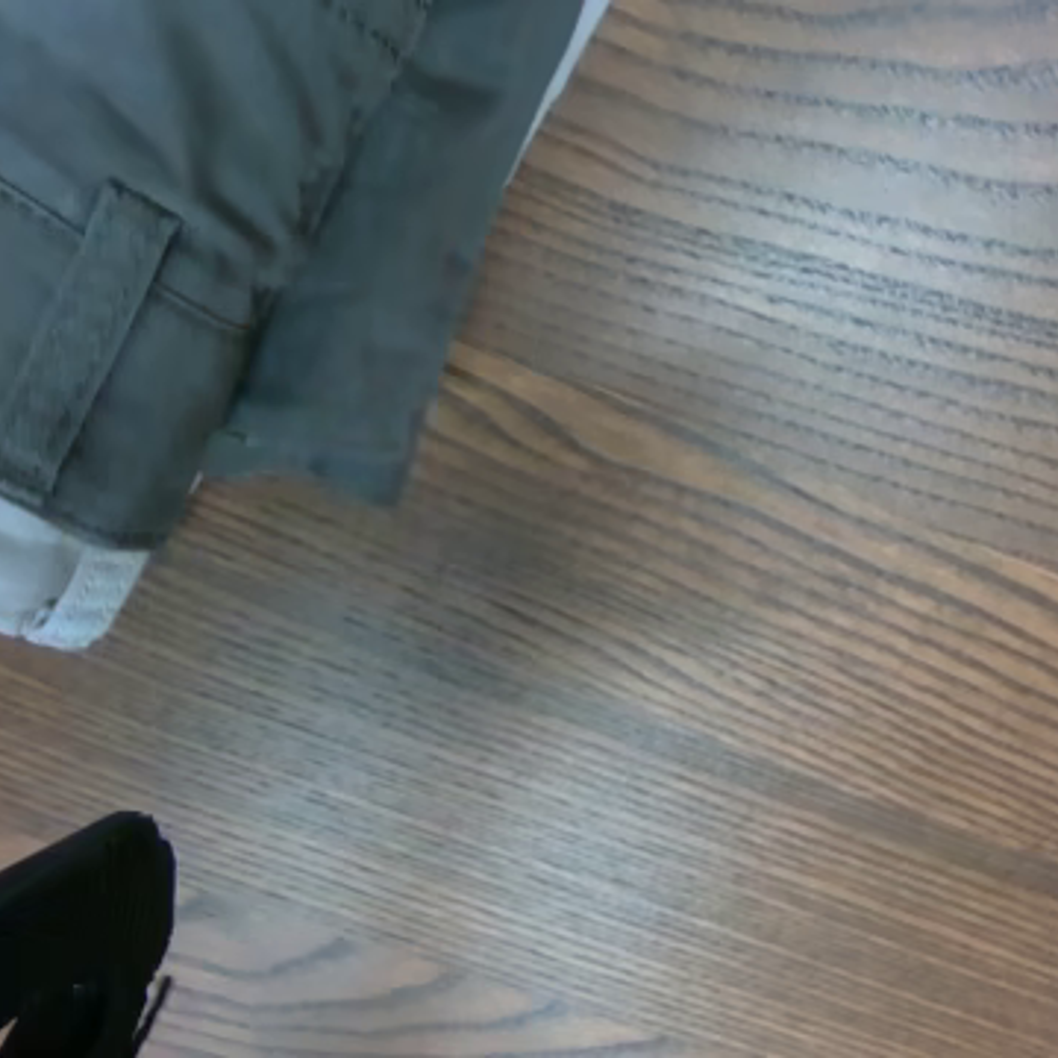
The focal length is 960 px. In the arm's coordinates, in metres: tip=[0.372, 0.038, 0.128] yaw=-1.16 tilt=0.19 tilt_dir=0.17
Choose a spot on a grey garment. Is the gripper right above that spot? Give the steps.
Grey garment: at (16, 204)
Where the gripper would land: (601, 522)
Gap right in the picture: about -0.082 m
Gap up in the picture: about 0.065 m
Picture right, in the arm's axes = (cos(yaw), sin(yaw)) = (cos(-1.16), sin(-1.16)) = (0.399, -0.917)
Picture up, in the arm's axes = (-sin(yaw), cos(yaw)) = (0.917, 0.399)
Move = gap right * picture right + gap up * picture up = -0.082 * (0.399, -0.917) + 0.065 * (0.917, 0.399) = (0.027, 0.101) m
Target = tip + move = (0.372, 0.038) + (0.027, 0.101) = (0.399, 0.139) m
Length of the move = sqrt(0.027^2 + 0.101^2) = 0.105 m
Lined up (within 0.02 m)? 0.105 >= 0.02, so no
